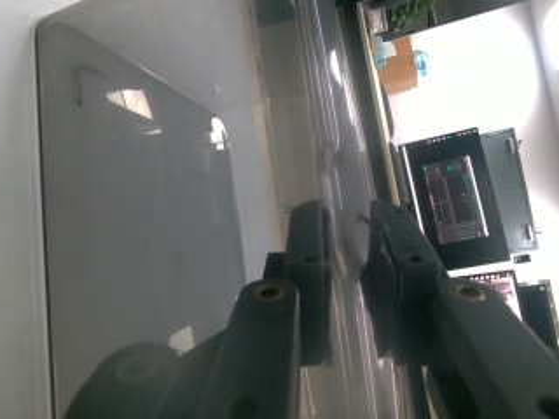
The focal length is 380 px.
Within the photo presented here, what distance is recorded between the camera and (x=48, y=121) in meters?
0.163

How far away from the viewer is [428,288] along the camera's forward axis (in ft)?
0.239

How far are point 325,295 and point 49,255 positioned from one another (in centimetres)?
12.3

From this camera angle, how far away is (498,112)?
3799mm

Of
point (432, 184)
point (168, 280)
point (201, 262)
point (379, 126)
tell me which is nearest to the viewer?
point (168, 280)

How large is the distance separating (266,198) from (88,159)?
0.201 m

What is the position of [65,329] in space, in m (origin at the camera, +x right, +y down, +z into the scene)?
(-0.082, 0.046, 0.153)

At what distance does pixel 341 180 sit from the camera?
0.313ft

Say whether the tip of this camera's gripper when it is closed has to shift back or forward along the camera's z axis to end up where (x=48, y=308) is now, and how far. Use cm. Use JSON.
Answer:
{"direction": "forward", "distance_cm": 4.0}

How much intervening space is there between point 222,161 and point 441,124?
164.04 inches

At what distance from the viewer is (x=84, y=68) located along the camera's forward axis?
0.623 feet

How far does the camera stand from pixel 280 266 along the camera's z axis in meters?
0.082

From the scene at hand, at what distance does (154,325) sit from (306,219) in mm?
139

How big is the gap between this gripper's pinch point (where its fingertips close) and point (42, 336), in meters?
0.119

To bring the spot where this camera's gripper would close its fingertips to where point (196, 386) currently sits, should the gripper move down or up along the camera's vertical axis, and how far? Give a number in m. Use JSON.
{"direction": "down", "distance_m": 0.019}

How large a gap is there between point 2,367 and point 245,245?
0.188 metres

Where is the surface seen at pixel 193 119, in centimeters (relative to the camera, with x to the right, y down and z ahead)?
(-6.0, -6.4, 27.4)

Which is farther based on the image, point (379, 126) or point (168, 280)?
point (379, 126)

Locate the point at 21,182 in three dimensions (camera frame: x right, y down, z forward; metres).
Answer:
(-0.096, -0.010, 0.151)

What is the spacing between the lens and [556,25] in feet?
11.120

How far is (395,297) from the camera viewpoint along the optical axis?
0.076 m

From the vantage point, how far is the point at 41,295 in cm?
15.0

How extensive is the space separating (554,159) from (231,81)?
14.399ft

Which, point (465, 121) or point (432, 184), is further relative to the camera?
point (465, 121)

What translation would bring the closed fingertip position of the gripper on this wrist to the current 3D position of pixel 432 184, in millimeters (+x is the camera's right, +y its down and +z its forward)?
(674, -121, 1548)

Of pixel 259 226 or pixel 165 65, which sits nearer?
pixel 165 65

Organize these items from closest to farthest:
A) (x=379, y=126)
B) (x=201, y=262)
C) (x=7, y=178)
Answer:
(x=7, y=178) → (x=201, y=262) → (x=379, y=126)
